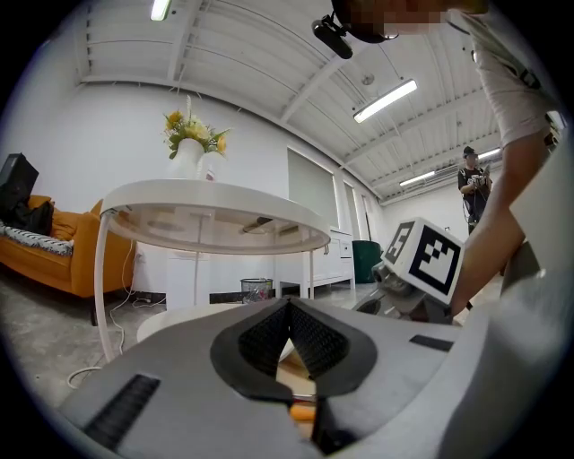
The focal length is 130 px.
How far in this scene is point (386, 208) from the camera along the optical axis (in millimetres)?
4661

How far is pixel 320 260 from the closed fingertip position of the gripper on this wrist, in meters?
1.312

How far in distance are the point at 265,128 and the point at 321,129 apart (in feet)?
3.835

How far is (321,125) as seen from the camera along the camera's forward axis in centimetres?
225.6

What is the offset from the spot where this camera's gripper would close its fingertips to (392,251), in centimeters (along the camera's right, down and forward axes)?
(11.7, -2.7, 2.8)

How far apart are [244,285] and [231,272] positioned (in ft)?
1.682

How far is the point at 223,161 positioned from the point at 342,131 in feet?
8.022

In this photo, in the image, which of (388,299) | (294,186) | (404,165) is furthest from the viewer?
(404,165)

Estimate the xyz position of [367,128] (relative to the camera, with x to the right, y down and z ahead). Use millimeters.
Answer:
(1671, -2127, 2215)

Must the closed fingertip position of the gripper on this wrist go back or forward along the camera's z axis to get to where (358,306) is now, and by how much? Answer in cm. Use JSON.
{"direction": "forward", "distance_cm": 5.8}

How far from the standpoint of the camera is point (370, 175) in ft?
12.251

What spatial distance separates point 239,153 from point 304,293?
72.72 inches

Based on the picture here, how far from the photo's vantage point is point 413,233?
10.2 centimetres

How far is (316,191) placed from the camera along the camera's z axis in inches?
101.03

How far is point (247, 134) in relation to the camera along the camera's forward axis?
1.776m

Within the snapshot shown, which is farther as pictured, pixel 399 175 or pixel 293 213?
pixel 399 175

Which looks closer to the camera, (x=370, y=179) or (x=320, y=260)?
(x=320, y=260)

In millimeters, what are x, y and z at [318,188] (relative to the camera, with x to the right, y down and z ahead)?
(634, -835, 2659)

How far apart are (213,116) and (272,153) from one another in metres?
1.063

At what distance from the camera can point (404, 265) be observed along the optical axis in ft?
0.305

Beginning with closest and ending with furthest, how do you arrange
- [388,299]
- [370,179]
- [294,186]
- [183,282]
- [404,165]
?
1. [388,299]
2. [183,282]
3. [294,186]
4. [404,165]
5. [370,179]

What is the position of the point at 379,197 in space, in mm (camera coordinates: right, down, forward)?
(3568, -1241, 4598)

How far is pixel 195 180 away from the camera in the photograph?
110mm

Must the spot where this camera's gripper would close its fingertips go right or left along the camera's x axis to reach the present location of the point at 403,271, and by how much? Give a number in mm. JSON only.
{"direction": "right", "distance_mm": 91}

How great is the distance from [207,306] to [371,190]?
5.216 metres

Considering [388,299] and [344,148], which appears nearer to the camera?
[388,299]

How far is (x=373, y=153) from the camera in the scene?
9.441 feet
